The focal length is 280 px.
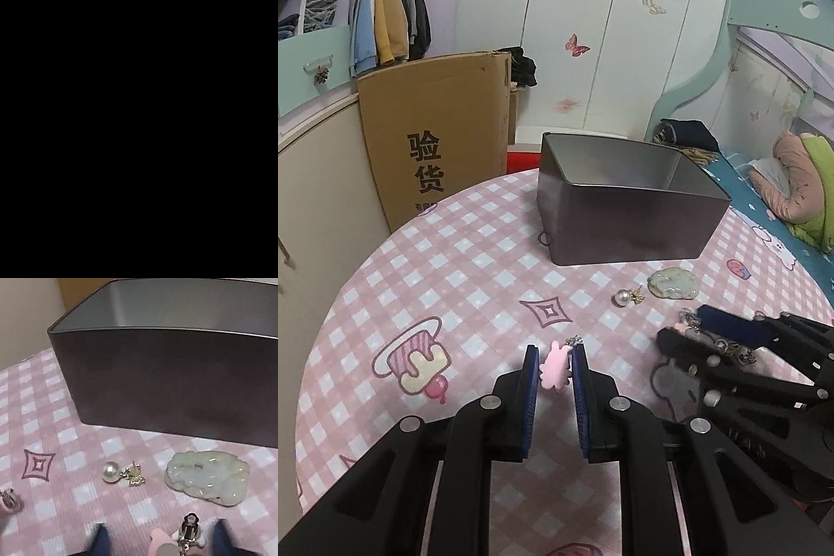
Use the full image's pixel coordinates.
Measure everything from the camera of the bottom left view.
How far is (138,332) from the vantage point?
0.413 feet

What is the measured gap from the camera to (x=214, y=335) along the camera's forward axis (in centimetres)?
11.5

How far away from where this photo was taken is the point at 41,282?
80.4cm

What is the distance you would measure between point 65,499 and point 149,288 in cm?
15.8

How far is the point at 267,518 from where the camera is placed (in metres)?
0.12

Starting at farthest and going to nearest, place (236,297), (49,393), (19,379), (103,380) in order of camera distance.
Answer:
(19,379)
(49,393)
(236,297)
(103,380)

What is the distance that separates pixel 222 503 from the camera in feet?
0.41

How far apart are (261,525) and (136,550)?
6.0 centimetres

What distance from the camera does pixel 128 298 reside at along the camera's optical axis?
209mm

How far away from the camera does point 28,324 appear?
0.81 m

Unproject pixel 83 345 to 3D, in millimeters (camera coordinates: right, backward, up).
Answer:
(-29, -140, 37)

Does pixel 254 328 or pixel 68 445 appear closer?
pixel 68 445

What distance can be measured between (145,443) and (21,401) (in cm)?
11.8

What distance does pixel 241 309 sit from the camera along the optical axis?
0.19 meters

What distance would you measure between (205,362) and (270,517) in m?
0.08

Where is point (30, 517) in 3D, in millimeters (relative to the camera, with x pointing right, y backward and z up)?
(-60, -139, -52)

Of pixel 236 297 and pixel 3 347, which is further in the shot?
pixel 3 347
